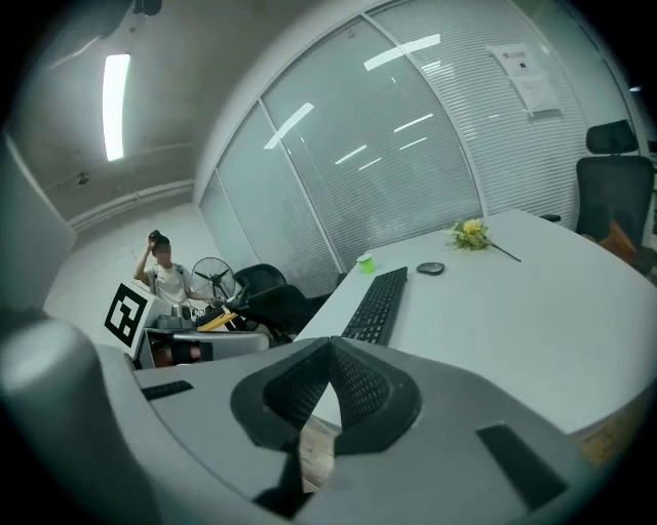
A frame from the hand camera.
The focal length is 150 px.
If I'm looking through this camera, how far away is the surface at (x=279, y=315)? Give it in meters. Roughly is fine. It's roughly 0.68 m from the lens.
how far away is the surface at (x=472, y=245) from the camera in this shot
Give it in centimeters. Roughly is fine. The camera is 43 cm from the surface at (x=472, y=245).
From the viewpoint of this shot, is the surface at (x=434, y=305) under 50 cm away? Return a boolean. True
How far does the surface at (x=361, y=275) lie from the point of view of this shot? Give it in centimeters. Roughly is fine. Roughly 70 cm from the viewpoint.
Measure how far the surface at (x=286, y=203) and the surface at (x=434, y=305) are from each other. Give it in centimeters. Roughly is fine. Close to 124 cm.
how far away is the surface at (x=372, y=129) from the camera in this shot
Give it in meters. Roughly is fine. That's 0.71 m.
